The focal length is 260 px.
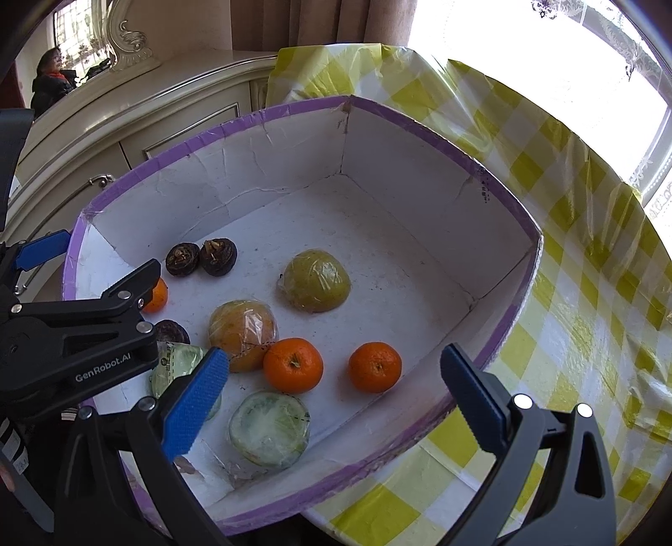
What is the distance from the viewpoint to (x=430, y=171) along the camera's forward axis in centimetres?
22.8

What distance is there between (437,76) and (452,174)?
224 millimetres

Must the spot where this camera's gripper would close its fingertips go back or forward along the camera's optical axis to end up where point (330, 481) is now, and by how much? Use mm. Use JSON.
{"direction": "back", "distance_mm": 52}

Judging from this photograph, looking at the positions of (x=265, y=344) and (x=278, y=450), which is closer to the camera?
(x=278, y=450)

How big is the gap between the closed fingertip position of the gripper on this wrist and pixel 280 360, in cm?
6.5

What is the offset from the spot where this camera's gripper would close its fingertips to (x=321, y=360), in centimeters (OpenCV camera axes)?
(-1.2, 2.6, 5.9)

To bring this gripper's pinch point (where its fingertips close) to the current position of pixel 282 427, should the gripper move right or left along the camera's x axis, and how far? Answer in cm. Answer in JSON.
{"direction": "left", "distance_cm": 3.6}

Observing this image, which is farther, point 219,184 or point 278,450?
point 219,184

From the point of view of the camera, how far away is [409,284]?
0.255m

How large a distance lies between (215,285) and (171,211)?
0.089m

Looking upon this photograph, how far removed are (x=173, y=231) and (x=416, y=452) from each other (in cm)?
31.6

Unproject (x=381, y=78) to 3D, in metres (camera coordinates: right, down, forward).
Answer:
(0.064, -0.272, 0.273)

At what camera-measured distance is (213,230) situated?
0.882ft

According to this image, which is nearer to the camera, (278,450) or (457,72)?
(278,450)

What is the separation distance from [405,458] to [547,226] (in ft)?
1.441

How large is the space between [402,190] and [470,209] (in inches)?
3.23

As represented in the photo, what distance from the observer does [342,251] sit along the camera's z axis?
26.9cm

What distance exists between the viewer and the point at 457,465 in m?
0.167

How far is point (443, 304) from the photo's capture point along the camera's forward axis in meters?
0.246

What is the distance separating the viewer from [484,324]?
15.8 cm

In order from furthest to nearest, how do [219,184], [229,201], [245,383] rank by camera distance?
[229,201]
[219,184]
[245,383]

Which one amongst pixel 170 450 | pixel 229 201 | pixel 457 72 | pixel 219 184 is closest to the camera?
pixel 170 450

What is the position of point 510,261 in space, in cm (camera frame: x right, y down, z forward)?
(15.3, -1.4, 18.9)

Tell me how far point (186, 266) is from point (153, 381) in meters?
0.122

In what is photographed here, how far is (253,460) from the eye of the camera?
134 mm

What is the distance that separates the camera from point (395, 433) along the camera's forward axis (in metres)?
0.098

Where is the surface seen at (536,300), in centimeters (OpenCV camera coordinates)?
(26.2, 3.1, 26.1)
